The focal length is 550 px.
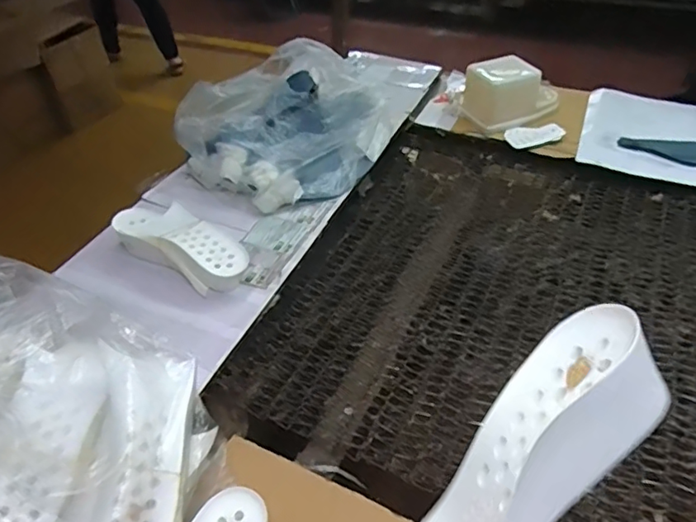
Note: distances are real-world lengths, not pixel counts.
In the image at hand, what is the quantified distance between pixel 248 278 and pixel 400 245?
0.866ft

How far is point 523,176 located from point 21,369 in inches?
33.53

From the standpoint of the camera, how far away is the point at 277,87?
1030 millimetres

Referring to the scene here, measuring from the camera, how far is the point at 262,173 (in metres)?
0.846

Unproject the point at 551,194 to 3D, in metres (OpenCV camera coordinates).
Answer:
(0.356, -0.116, 0.971)

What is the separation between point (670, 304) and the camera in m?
0.775

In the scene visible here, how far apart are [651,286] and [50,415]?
77.1 cm

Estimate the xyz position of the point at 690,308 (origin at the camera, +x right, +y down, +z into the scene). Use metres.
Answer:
(0.470, 0.065, 0.765)

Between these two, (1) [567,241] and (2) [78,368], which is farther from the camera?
(1) [567,241]

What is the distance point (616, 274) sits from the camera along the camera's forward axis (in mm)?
820

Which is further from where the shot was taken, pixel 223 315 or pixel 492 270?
pixel 492 270

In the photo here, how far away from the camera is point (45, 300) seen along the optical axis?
1.736 ft

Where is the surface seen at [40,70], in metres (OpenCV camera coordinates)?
(-1.235, -0.766, 2.202)

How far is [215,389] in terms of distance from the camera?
2.276ft

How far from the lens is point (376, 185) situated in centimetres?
100.5

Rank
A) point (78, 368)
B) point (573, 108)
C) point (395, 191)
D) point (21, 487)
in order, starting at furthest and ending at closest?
point (573, 108), point (395, 191), point (78, 368), point (21, 487)

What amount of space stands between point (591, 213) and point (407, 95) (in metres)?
0.439

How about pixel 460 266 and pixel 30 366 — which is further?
pixel 460 266

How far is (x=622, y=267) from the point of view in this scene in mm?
831

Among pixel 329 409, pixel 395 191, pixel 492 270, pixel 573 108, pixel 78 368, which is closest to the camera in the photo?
pixel 78 368

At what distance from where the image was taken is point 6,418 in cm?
44.2

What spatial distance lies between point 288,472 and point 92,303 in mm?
254

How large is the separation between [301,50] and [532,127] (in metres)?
0.482
